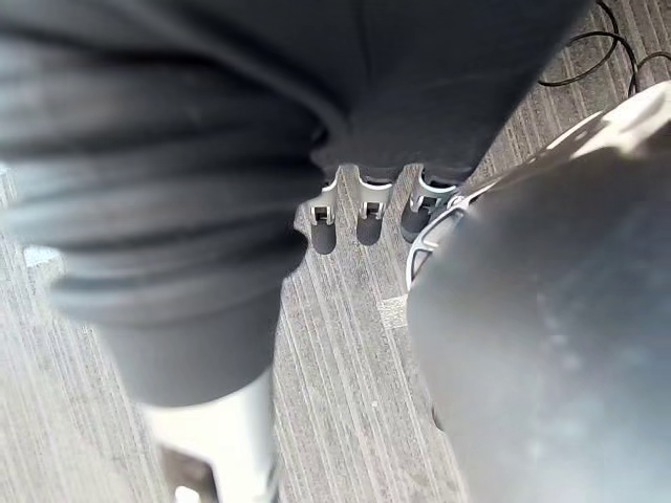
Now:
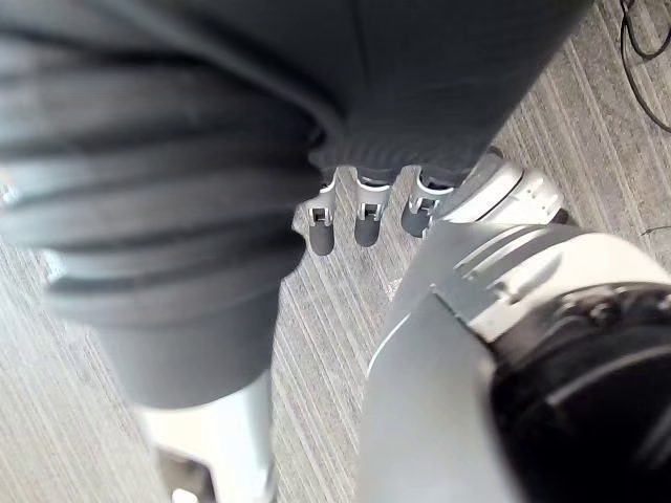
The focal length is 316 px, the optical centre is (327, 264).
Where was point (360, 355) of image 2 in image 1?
[344, 373]
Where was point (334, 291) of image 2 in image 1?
[326, 303]
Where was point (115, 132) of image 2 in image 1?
on the gripper
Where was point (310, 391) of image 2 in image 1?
[287, 405]
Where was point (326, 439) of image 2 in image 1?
[296, 459]
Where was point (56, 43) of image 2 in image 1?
on the gripper
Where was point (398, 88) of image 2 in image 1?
on the gripper
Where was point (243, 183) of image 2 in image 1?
on the gripper
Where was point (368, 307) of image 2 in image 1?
[359, 323]
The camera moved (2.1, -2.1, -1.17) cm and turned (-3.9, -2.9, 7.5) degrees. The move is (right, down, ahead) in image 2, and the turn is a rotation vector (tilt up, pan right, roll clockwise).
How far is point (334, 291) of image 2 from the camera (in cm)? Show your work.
In image 1: (326, 303)
Lens distortion: small
With the camera's turn undone = (326, 303) rotated by (3.9, 2.9, -7.5) degrees = (346, 280)
Disparity in x = 346 - 334 = 12 px
Pixels from centre = 346 - 327 = 19 px
Depth = (focal length · move right - pixels from centre · move ahead) / disparity = (316 · 2.1 - 19 · (-1.17)) / 12 = (663.6 - (-22.23)) / 12 = 685.83 / 12 = 57.2 cm
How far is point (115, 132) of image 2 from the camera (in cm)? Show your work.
In image 1: it moves with the camera, so can't triangulate
Estimated depth ≈ 4.6 cm
